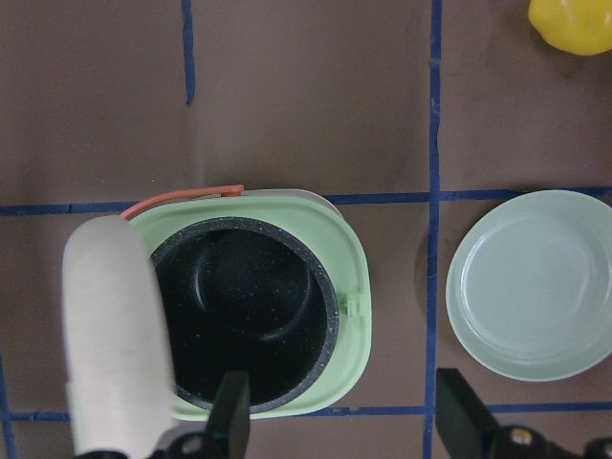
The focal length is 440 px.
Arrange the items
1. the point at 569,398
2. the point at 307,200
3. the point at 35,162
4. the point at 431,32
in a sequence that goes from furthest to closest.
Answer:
the point at 569,398 → the point at 35,162 → the point at 431,32 → the point at 307,200

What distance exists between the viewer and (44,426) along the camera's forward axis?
508 millimetres

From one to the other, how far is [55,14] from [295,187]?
291 millimetres

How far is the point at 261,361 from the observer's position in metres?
0.375

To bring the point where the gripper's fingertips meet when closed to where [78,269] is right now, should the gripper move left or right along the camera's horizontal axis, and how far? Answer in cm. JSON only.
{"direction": "left", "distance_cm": 14.5}

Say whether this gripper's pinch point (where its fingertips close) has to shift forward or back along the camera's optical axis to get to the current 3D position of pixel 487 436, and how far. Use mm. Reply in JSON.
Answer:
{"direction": "back", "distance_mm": 46}

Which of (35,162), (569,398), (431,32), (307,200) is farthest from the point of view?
(569,398)

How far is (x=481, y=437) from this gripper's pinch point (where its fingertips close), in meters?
0.056

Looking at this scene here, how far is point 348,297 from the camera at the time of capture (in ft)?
0.975

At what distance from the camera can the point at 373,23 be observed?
43.0 cm

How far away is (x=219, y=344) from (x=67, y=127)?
273mm

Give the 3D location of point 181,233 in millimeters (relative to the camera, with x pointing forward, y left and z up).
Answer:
(284, 84, -5)

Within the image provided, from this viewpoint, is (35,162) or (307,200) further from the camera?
(35,162)

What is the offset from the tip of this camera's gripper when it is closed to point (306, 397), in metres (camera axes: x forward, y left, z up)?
(0.164, 0.015, -0.065)

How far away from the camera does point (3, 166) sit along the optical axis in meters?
0.459

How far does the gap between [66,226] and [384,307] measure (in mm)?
350

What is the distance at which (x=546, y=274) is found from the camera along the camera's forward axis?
46.1cm

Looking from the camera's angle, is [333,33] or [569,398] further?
[569,398]

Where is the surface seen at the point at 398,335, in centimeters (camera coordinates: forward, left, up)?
(48.1, -9.4, -11.8)

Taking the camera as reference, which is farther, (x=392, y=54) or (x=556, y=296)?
(x=556, y=296)

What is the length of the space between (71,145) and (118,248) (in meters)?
0.253

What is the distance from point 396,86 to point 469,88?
7.3 centimetres

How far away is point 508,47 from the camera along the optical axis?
0.430 m

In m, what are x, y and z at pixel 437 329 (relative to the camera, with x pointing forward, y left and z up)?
(0.480, -0.136, -0.112)

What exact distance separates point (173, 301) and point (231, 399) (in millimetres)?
248

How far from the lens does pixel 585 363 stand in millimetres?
463

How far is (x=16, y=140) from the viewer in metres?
0.455
